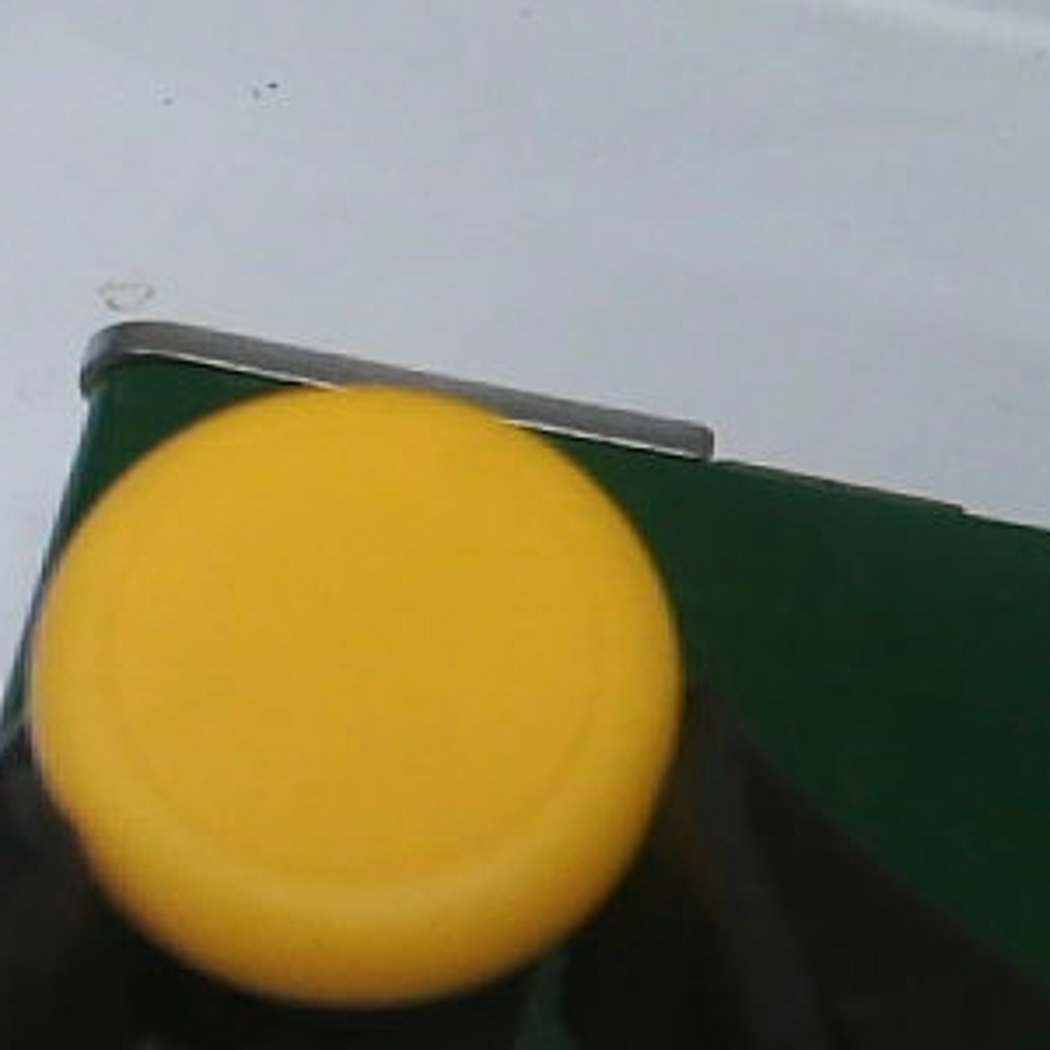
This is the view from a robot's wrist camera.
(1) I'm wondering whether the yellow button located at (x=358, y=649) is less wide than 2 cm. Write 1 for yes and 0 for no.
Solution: 0
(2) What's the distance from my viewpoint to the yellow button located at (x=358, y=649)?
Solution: 102 mm or so.
